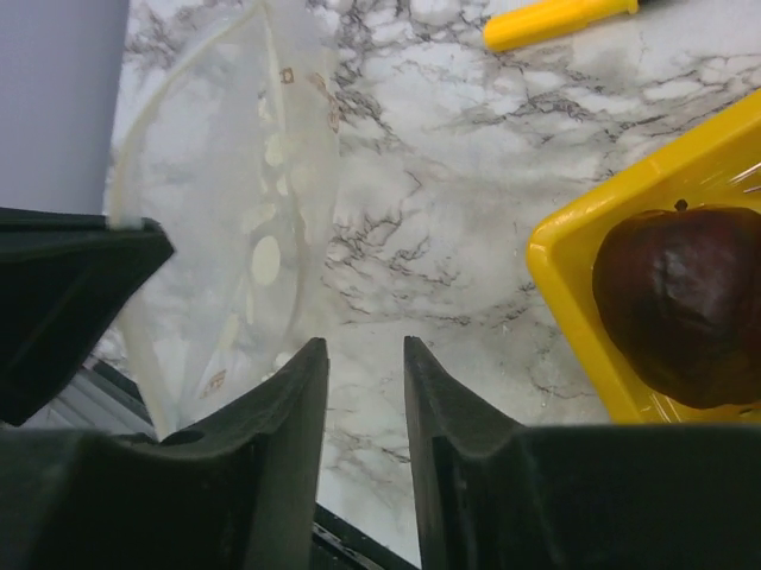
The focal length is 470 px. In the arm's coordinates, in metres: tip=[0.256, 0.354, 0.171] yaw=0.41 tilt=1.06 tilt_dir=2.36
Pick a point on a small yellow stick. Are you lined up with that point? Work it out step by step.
Small yellow stick: at (553, 21)
Spot straight below the gripper: (515, 334)
Error right in the image ≈ 0.034 m
Error up in the image ≈ 0.171 m
Image right, in the arm's axes = (cos(yaw), sin(yaw)) = (cos(0.41), sin(0.41)) = (0.917, 0.399)
Image up, in the arm's axes = (-sin(yaw), cos(yaw)) = (-0.399, 0.917)
Move = error right × image right + error up × image up = 0.034 × (0.917, 0.399) + 0.171 × (-0.399, 0.917) = (-0.037, 0.170) m
New position = tip + move = (0.256, 0.354) + (-0.037, 0.170) = (0.219, 0.524) m
Distance to move = √((-0.037)² + 0.170²) = 0.174 m
Lined up (within 0.02 m)? 0.174 ≥ 0.02, so no
